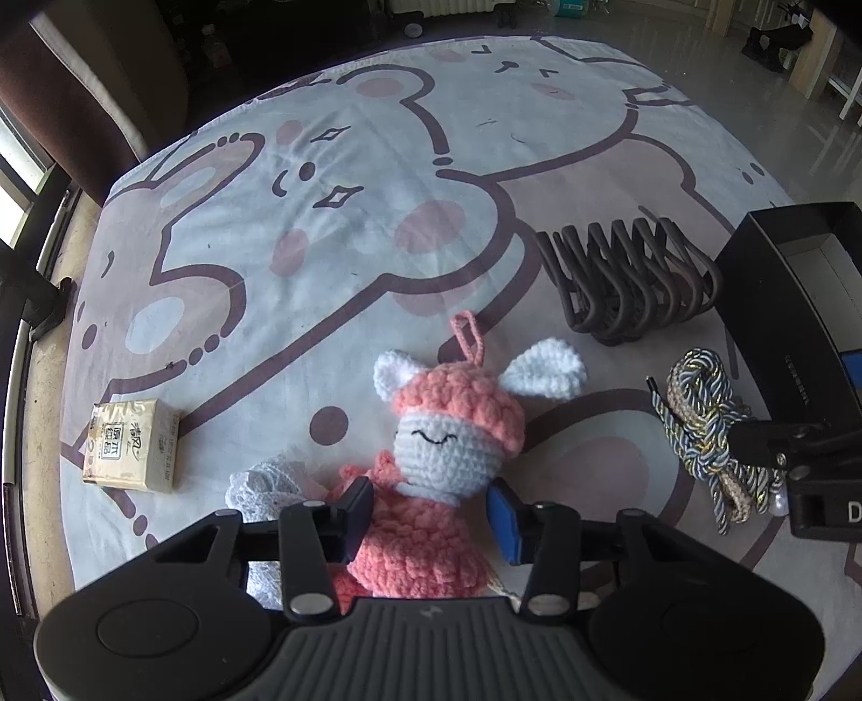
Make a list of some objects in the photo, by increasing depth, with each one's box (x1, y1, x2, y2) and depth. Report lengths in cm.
- pink crochet doll: [332, 312, 586, 598]; 14.9 cm
- braided rope bundle: [648, 348, 783, 534]; 15.6 cm
- white lace cloth: [225, 455, 326, 610]; 15.8 cm

